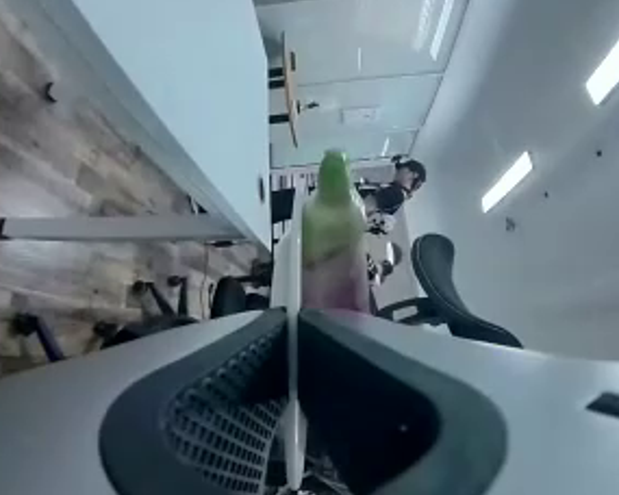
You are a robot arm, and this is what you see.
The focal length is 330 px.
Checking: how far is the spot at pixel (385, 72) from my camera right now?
The camera is 306.7 centimetres from the spot at pixel (385, 72).
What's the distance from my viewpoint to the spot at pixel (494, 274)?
433.3 centimetres or so.
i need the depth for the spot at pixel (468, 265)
Maybe 473.0 centimetres.
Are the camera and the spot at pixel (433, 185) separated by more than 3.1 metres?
Yep
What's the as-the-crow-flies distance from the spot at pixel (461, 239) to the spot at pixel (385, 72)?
Roughly 275.1 centimetres in a straight line.
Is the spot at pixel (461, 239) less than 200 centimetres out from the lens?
Nope
